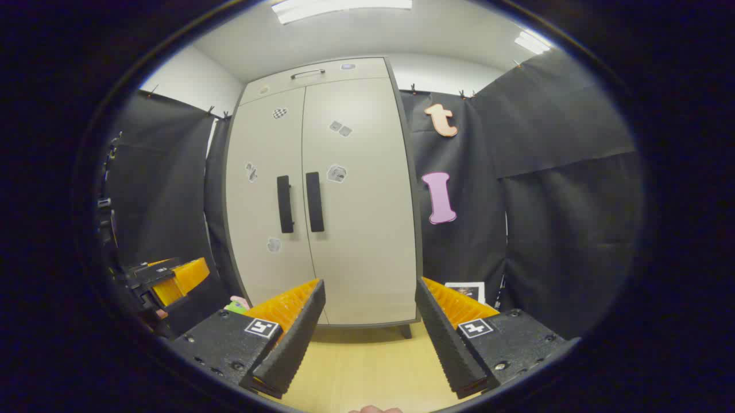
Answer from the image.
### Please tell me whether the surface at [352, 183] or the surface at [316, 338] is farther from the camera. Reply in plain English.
Depth comparison of the surface at [352, 183] and the surface at [316, 338]: the farther is the surface at [316, 338].

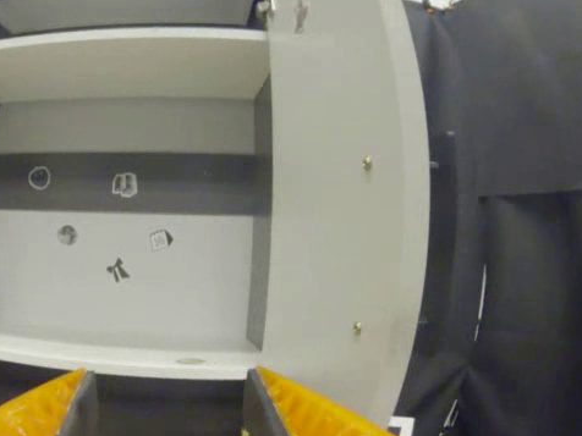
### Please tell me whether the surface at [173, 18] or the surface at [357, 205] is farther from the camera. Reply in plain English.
Depth comparison of the surface at [173, 18] and the surface at [357, 205]: the farther is the surface at [173, 18].

